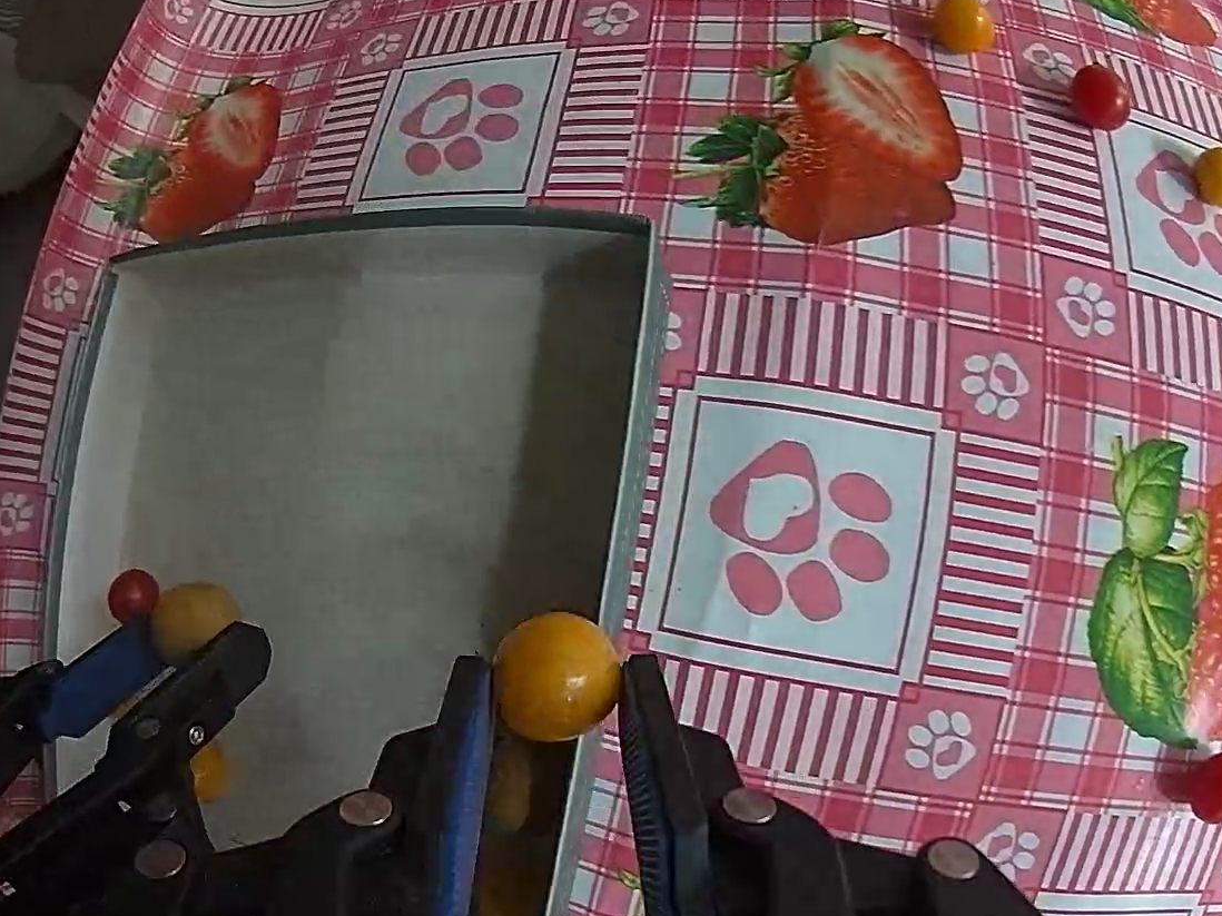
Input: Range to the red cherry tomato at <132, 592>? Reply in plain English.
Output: I'd estimate 213 millimetres.
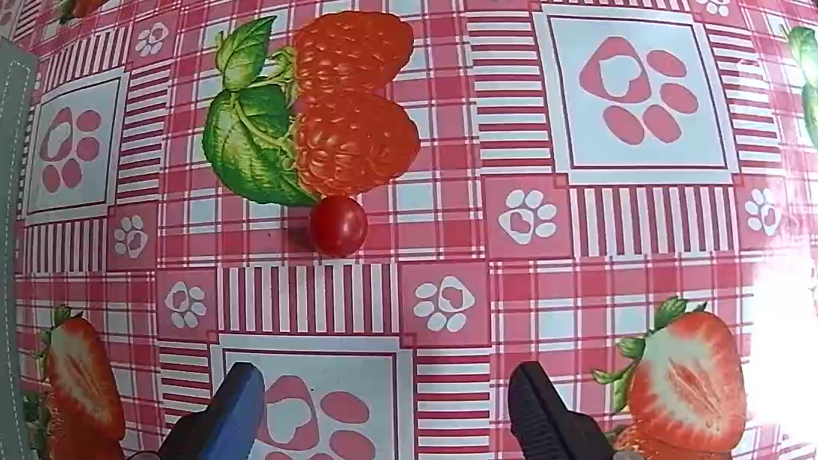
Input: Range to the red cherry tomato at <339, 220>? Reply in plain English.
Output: I'd estimate 144 millimetres.
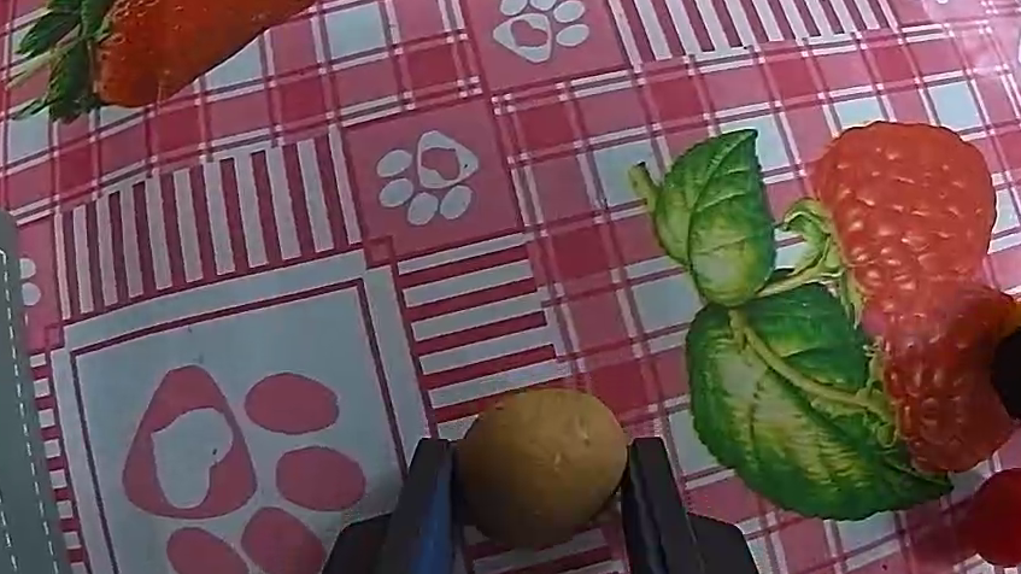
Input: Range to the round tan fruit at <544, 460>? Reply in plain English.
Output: I'd estimate 107 millimetres.
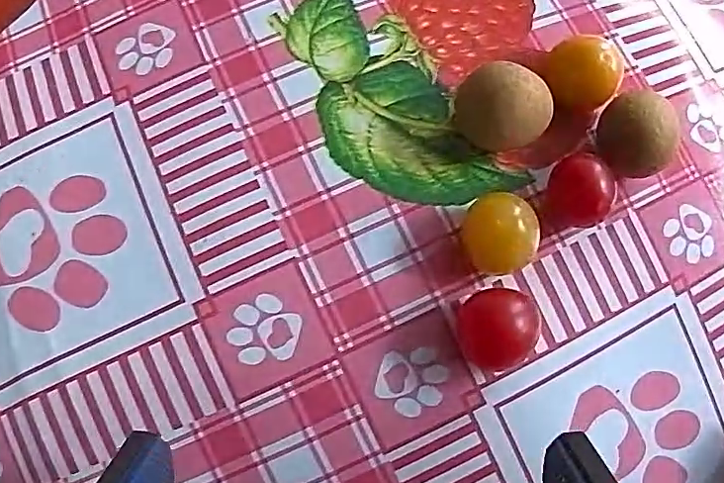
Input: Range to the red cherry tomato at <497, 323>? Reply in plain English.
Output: I'd estimate 146 millimetres.
